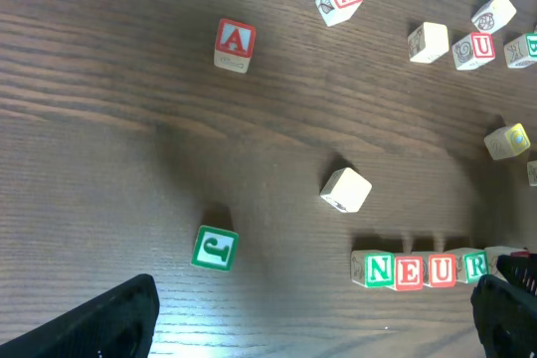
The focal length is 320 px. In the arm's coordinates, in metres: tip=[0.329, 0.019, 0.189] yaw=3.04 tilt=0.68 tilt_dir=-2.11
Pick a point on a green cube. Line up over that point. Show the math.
Green cube: at (216, 243)
Where the gripper would land: (236, 249)
Gap right in the picture ≈ -0.019 m
Gap up in the picture ≈ 0.006 m
Picture right, in the arm's axes = (cos(yaw), sin(yaw)) = (cos(3.04), sin(3.04)) = (-0.995, 0.101)
Picture up, in the arm's axes = (-sin(yaw), cos(yaw)) = (-0.101, -0.995)
Move = gap right * picture right + gap up * picture up = -0.019 * (-0.995, 0.101) + 0.006 * (-0.101, -0.995) = (0.018, -0.008) m
Target = tip + move = (0.329, 0.019) + (0.018, -0.008) = (0.347, 0.011) m
Distance to move = sqrt(0.018^2 + (-0.008)^2) = 0.01970 m
Lined up before moving (within 0.02 m)? 0.01970 < 0.02, so yes
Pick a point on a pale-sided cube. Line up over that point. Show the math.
Pale-sided cube: at (346, 189)
Where the gripper would land: (236, 249)
Gap right in the picture ≈ 0.090 m
Gap up in the picture ≈ 0.053 m
Picture right, in the arm's axes = (cos(yaw), sin(yaw)) = (cos(3.04), sin(3.04)) = (-0.995, 0.101)
Picture up, in the arm's axes = (-sin(yaw), cos(yaw)) = (-0.101, -0.995)
Move = gap right * picture right + gap up * picture up = 0.090 * (-0.995, 0.101) + 0.053 * (-0.101, -0.995) = (-0.095, -0.044) m
Target = tip + move = (0.329, 0.019) + (-0.095, -0.044) = (0.234, -0.025) m
Distance to move = sqrt((-0.095)^2 + (-0.044)^2) = 0.105 m
Lined up before moving (within 0.02 m)? 0.105 >= 0.02, so no
